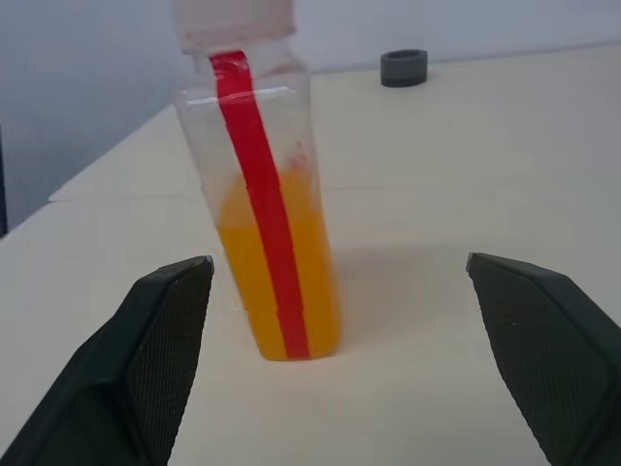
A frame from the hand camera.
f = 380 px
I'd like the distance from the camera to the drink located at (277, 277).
The camera is 0.153m from the drink located at (277, 277).
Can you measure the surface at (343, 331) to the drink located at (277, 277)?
Approximately 0.051m.
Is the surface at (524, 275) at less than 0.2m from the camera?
Yes
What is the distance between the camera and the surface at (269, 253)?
I'd estimate 0.147m.
